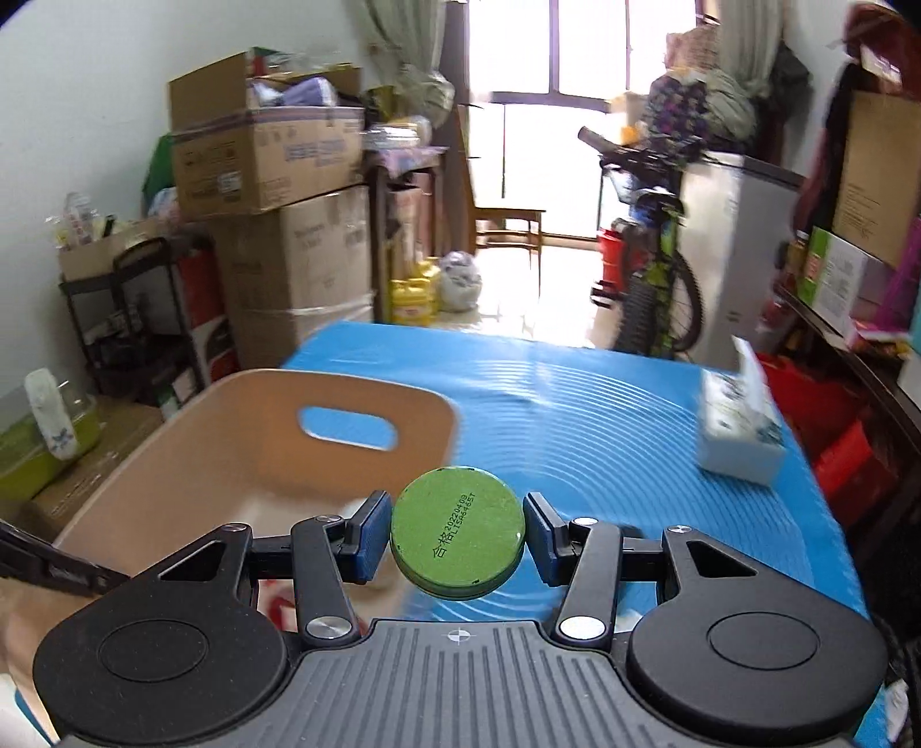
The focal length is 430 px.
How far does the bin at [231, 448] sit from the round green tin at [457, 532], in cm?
27.7 cm
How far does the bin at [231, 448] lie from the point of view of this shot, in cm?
31.7 cm
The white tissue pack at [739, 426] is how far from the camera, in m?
0.359 m
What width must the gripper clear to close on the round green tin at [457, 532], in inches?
1.4 in
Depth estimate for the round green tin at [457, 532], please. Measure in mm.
113 mm
